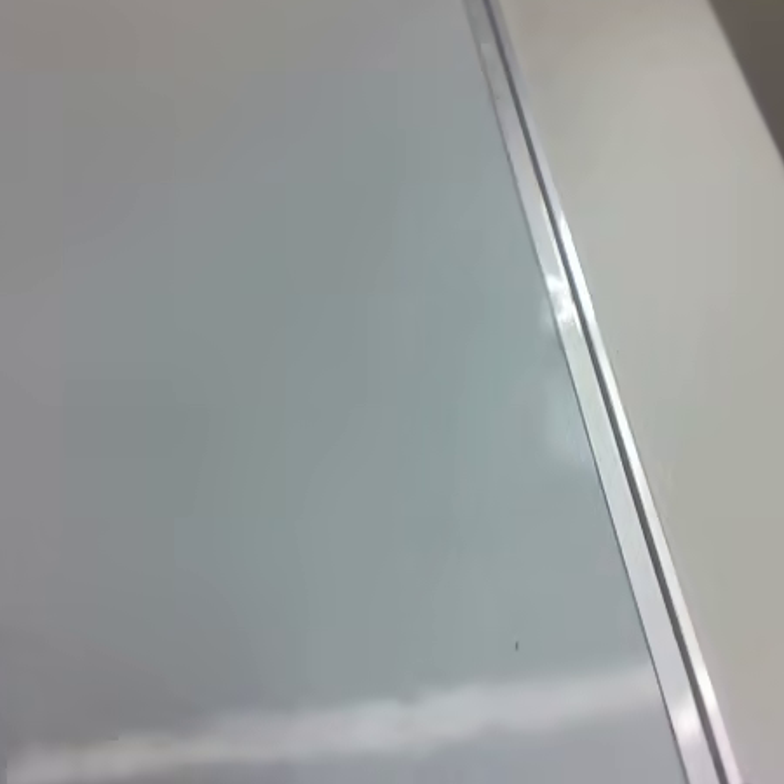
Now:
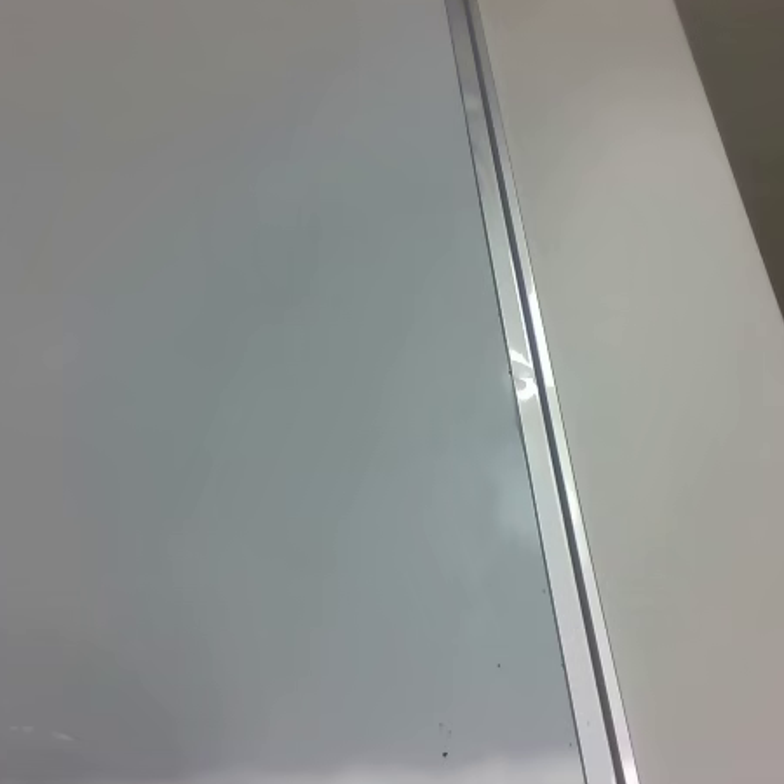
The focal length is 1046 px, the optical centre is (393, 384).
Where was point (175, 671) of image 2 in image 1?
[260, 617]
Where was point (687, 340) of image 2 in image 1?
[720, 256]
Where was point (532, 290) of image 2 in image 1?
[562, 218]
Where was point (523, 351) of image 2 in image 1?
[559, 276]
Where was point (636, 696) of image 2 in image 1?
[699, 601]
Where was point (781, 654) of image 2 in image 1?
out of view
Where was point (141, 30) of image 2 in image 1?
[155, 8]
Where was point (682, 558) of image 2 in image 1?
[732, 467]
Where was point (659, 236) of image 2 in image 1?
[683, 156]
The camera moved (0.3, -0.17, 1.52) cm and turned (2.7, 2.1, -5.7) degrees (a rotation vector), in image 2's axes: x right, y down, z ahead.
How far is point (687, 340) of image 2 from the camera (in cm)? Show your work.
Match in image 1: (720, 256)
Lens distortion: small
Corrected for the turn = (720, 256) rotated by (-2.7, -2.1, 5.7) degrees = (686, 337)
Shift in y = 337 - 340 = -3 px, too small to triangulate
Depth ≈ 45.8 cm
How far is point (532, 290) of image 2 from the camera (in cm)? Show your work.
Match in image 1: (562, 218)
Lens distortion: small
Corrected for the turn = (562, 218) rotated by (-2.7, -2.1, 5.7) degrees = (535, 284)
Shift in y = 284 - 290 = -6 px, too small to triangulate
Depth ≈ 46.4 cm
